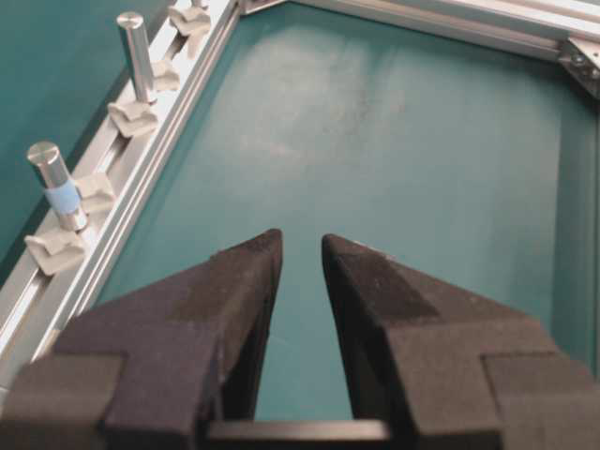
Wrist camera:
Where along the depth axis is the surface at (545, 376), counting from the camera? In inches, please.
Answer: 2.7 inches
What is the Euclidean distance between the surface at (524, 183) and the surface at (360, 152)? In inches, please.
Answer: 3.7 inches
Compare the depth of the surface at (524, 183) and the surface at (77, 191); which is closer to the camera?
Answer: The surface at (77, 191)
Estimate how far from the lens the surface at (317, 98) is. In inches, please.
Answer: 14.4 inches
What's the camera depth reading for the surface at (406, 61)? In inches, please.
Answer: 15.3 inches
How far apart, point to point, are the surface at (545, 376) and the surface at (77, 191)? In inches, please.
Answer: 9.8 inches
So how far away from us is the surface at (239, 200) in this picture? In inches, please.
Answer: 12.7 inches
